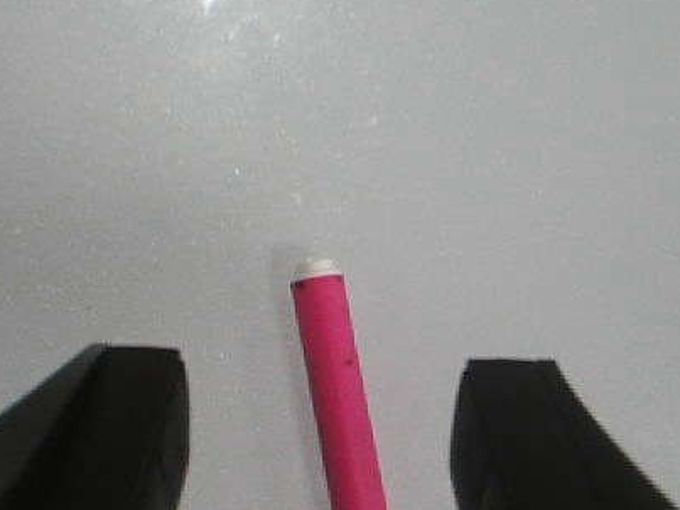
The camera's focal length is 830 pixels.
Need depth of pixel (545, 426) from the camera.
0.098 meters
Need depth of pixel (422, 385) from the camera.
0.252 meters
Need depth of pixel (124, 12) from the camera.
0.265 meters
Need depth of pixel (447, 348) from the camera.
0.254 meters
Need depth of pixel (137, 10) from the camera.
0.265 meters
